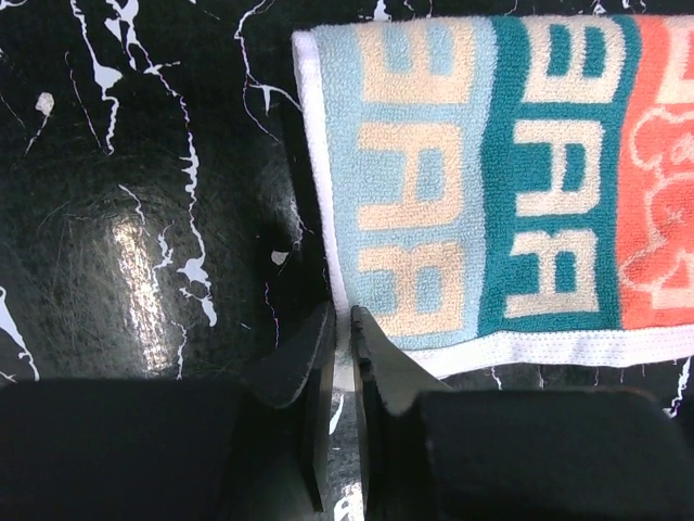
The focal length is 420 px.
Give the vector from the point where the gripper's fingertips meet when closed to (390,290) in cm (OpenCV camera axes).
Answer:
(1.7, -1.0, 0.5)

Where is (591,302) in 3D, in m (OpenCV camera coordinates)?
(0.098, 0.015, 0.169)

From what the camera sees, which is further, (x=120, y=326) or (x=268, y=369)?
(x=120, y=326)

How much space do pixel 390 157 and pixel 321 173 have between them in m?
0.025

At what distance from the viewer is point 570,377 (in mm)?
203

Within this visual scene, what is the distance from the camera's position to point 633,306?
171 millimetres

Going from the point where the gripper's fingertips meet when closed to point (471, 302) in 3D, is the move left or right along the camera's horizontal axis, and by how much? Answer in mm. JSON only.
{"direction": "right", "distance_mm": 48}

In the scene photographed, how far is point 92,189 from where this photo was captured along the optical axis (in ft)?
0.466

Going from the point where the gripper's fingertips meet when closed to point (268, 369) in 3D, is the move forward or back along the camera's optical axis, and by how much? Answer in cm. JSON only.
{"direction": "back", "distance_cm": 6.2}

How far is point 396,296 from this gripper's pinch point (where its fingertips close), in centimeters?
2.2

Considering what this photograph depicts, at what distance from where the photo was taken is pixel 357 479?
0.185m

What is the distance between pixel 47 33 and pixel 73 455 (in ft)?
0.501

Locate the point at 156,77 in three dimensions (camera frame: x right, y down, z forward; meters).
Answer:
(-0.064, -0.063, 0.141)

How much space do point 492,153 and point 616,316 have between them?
3.36 inches

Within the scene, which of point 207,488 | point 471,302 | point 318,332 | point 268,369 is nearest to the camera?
point 207,488

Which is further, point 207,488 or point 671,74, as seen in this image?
point 671,74

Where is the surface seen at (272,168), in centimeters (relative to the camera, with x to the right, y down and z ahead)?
(-2.8, -3.5, 15.4)

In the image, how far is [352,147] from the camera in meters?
0.143

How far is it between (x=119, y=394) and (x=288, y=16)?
0.149 m

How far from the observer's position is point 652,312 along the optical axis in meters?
0.172

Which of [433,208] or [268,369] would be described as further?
[433,208]

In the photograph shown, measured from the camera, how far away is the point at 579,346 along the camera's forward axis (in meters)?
0.171

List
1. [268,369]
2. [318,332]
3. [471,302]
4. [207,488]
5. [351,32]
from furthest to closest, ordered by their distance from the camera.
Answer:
[471,302] > [351,32] > [318,332] > [268,369] > [207,488]

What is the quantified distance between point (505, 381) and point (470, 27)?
148mm

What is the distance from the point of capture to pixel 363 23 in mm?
153

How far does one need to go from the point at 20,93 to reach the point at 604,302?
0.728ft

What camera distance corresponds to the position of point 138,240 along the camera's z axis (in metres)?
0.148
